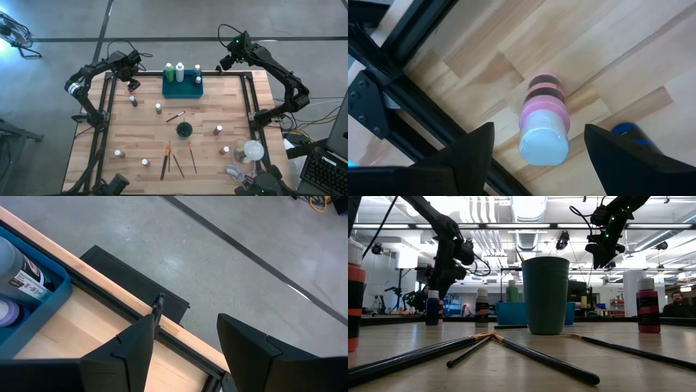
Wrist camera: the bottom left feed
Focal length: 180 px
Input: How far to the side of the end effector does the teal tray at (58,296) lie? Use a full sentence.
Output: The left-right offset of the teal tray at (58,296) with respect to the end effector is 17.7 centimetres to the left.
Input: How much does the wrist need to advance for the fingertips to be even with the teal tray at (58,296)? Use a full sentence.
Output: Along the tool axis, the teal tray at (58,296) sits beyond the tool tip by 14.2 centimetres.
